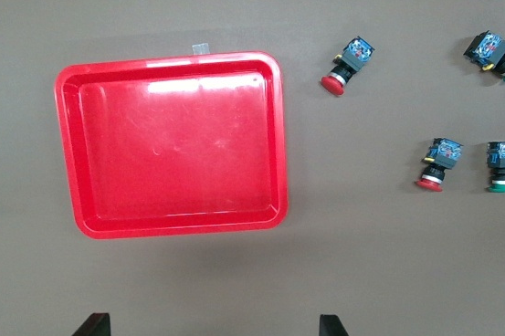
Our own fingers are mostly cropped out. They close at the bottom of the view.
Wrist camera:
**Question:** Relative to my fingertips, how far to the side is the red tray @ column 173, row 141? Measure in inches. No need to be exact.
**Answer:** Estimate: 4 in left.

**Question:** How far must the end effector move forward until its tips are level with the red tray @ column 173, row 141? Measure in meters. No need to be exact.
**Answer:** Around 0.40 m to go.

